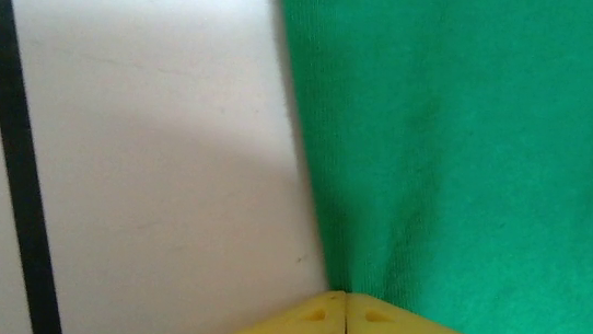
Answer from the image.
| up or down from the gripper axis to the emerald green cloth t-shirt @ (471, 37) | up |
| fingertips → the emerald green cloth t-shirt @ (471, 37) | 0.071 m |
